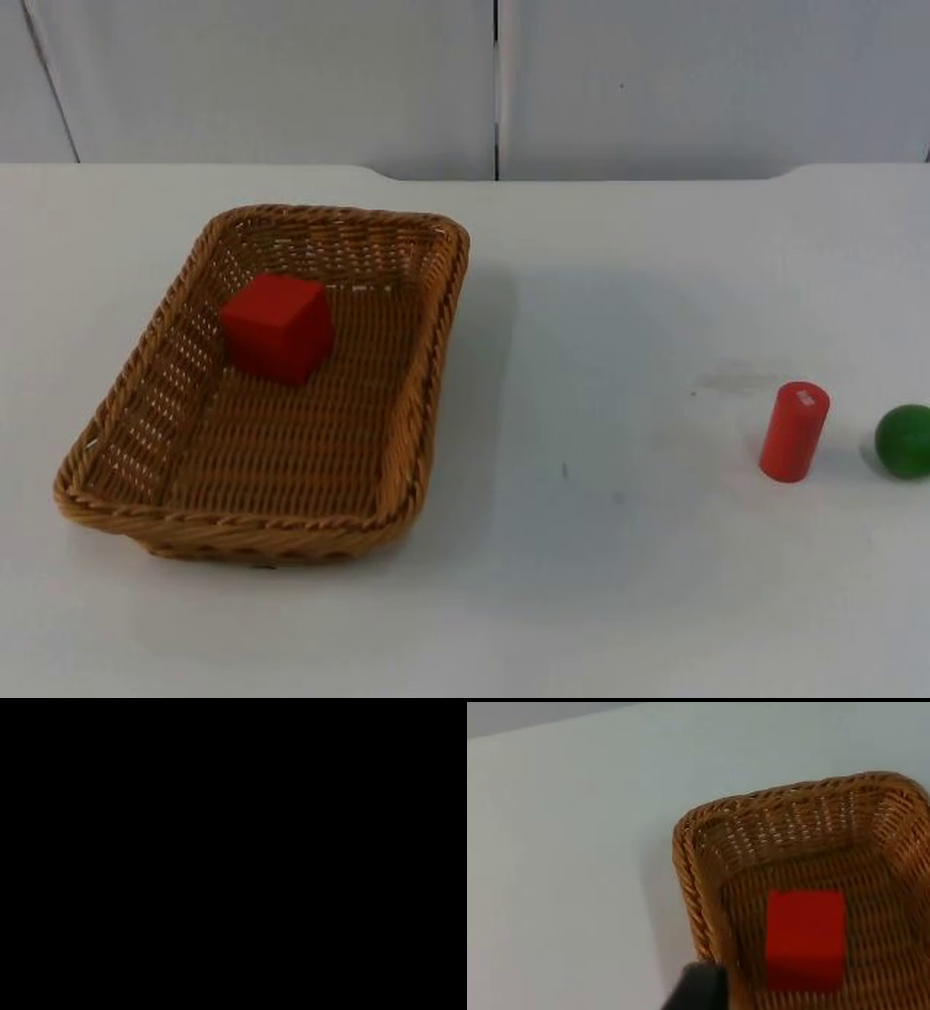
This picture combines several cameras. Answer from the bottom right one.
1. I'm about to grab the cube located at (803, 939). How wide is it in inches? Leave out the unit.
2.0
2. How far away does the cube located at (803, 939) sit from the point where this was shot in inches? Leave out the unit.
20.1
